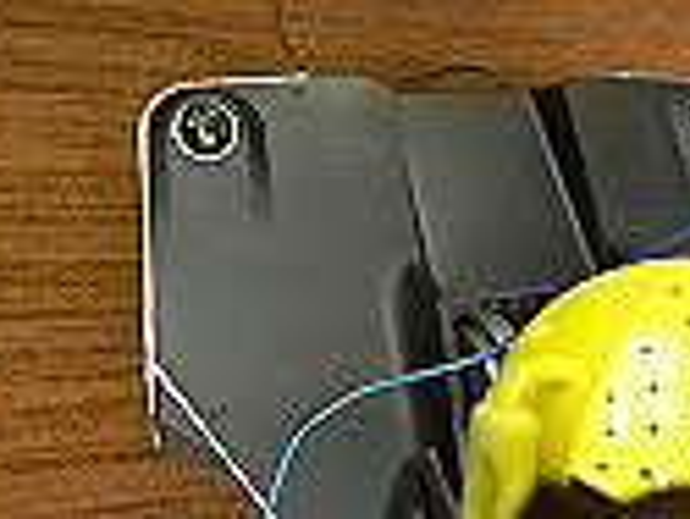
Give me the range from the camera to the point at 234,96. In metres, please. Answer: I'd say 0.454 m.
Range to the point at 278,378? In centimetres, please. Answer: Somewhere near 39.4 cm.
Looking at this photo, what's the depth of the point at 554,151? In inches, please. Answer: Looks like 20.6 in.
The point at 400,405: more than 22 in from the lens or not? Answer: nope
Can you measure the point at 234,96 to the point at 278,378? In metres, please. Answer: Around 0.249 m.
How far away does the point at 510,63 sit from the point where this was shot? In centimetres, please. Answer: 66.1 cm or so.
